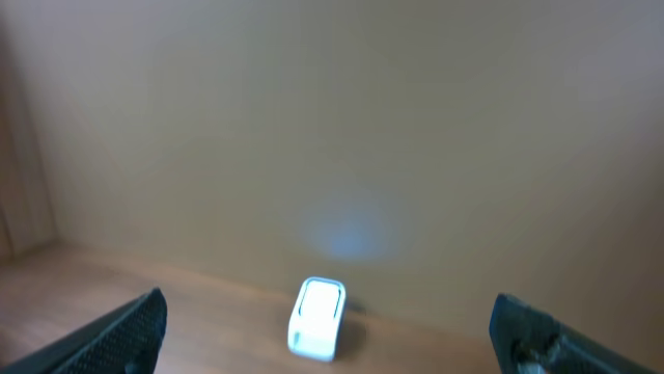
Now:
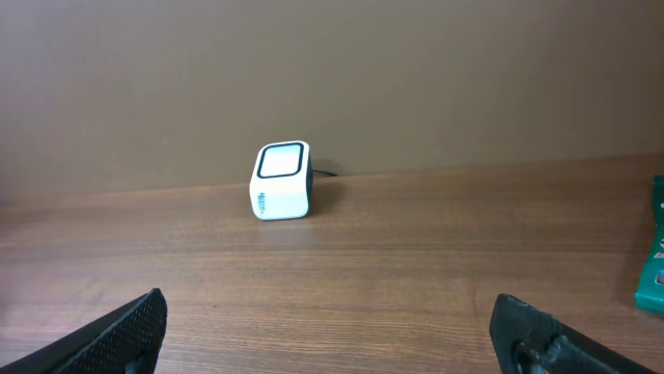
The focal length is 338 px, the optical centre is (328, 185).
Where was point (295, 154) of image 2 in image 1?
[333, 298]
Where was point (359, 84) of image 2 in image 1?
[399, 251]
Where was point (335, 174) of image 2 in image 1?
[362, 308]
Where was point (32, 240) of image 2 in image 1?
[103, 307]
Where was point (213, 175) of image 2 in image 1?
[258, 279]
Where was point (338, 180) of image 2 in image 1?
[363, 321]
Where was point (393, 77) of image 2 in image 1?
[430, 255]
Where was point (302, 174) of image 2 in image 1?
[335, 322]
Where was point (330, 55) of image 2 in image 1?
[381, 224]
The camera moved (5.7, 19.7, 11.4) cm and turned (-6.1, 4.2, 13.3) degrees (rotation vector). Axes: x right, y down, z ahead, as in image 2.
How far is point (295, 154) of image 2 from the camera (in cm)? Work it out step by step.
Match in image 1: (333, 298)
Lens distortion: small
Corrected for the turn = (333, 298) rotated by (6.1, -4.2, -13.3) degrees = (330, 258)
Shift in y = 258 - 154 = 104 px
Pixels from centre = 258 - 185 = 73 px
Depth = (focal length * move down - pixels from centre * move ahead) / shift = (338 * 19.7 - 73 * 11.4) / 104 = (6658.6 - 832.2) / 104 = 5826.4 / 104 = 56.0 cm
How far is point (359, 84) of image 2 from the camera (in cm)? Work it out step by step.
Match in image 1: (399, 251)
Lens distortion: small
Corrected for the turn = (399, 251) rotated by (6.1, -4.2, -13.3) degrees = (382, 199)
Shift in y = 199 - 84 = 115 px
Pixels from centre = 199 - 185 = 14 px
Depth = (focal length * move down - pixels from centre * move ahead) / shift = (338 * 19.7 - 14 * 11.4) / 115 = (6658.6 - 159.6) / 115 = 6499 / 115 = 56.5 cm
